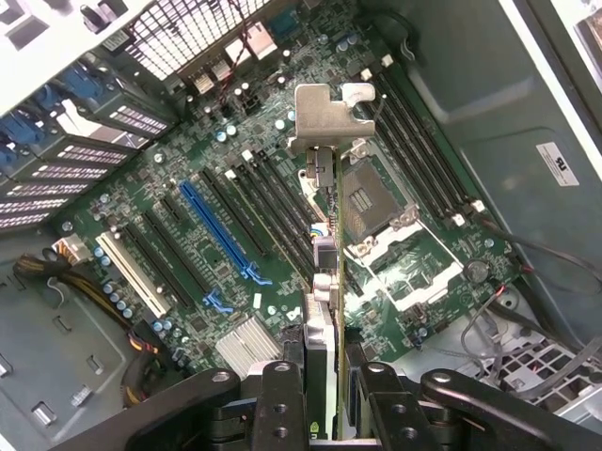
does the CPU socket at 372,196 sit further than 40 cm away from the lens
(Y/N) N
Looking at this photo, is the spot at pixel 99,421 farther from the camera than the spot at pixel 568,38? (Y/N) Y
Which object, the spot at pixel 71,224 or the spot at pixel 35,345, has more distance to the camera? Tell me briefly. The spot at pixel 71,224 is further away.
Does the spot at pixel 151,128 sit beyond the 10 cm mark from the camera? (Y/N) Y
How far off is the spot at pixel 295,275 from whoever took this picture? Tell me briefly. It's about 33.0 cm away.
